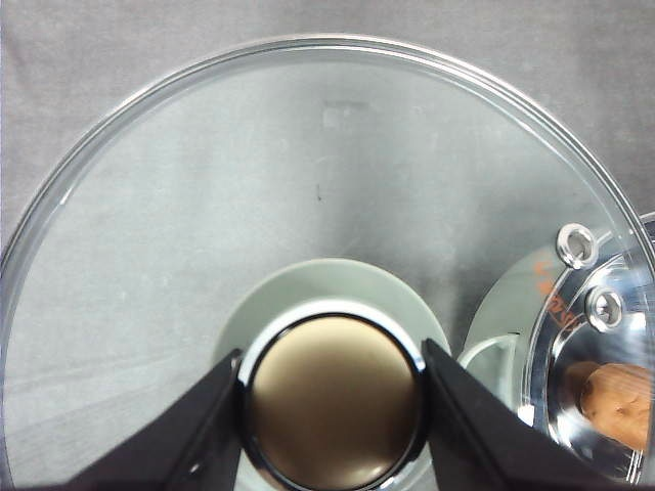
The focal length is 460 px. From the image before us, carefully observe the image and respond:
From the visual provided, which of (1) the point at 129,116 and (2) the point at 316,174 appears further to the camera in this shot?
(2) the point at 316,174

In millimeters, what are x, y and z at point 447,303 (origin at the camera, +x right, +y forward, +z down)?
(93, 406, 51)

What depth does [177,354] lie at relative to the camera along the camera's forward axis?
0.392 m

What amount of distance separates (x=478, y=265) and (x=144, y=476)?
0.381 m

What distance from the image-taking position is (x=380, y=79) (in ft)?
1.477

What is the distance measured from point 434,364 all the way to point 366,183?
339mm

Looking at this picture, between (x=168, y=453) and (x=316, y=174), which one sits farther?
(x=316, y=174)

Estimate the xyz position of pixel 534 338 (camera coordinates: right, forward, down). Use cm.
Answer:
(11.3, 27.1, 5.4)

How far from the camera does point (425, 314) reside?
0.128 metres

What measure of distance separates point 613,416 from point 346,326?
278 mm

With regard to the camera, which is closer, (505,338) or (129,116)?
(129,116)

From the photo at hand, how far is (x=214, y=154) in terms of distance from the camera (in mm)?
431

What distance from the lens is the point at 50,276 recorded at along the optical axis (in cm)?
40.4

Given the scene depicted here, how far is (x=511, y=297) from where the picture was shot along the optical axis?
1.039 feet

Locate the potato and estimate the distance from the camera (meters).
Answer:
(619, 394), 0.294 meters

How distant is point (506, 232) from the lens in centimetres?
42.1

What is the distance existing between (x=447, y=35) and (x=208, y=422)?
1.533 feet

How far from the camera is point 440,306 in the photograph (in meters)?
0.406
